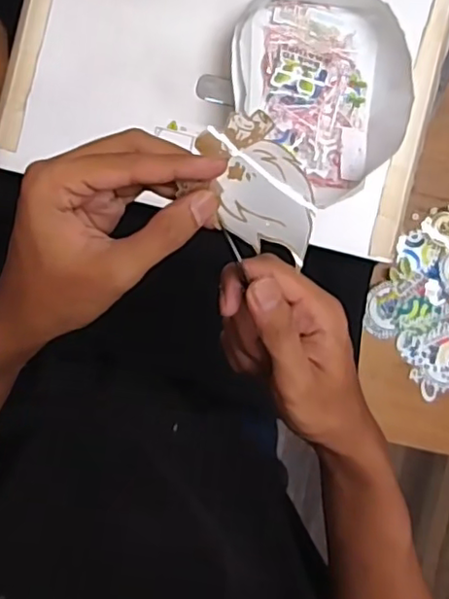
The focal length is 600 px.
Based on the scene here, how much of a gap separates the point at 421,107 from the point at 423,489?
1.28 m

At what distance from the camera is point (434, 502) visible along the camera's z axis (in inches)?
65.43

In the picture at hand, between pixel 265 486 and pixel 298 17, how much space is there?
0.41 meters

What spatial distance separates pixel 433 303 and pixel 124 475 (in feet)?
1.58

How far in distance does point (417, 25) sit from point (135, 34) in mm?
267

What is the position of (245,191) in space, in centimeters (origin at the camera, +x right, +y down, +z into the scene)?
(1.0, -5.9, 31.4)

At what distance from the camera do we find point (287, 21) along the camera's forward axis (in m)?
0.54

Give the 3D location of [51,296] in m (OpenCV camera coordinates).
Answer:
(-0.090, -0.004, 0.303)

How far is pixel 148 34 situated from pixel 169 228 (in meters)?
0.32

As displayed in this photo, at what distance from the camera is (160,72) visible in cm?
54.6

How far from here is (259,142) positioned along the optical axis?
31.0 cm

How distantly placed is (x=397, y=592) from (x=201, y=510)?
13.1 centimetres

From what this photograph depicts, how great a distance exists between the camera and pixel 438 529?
1.68m

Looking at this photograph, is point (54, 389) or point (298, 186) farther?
point (54, 389)

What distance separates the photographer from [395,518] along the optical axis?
16.05 inches

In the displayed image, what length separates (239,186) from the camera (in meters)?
0.31

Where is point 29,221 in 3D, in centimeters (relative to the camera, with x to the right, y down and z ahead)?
(-9.9, -4.1, 29.2)

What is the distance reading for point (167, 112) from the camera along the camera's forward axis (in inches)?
21.73

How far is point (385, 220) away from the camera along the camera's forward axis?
23.51 inches
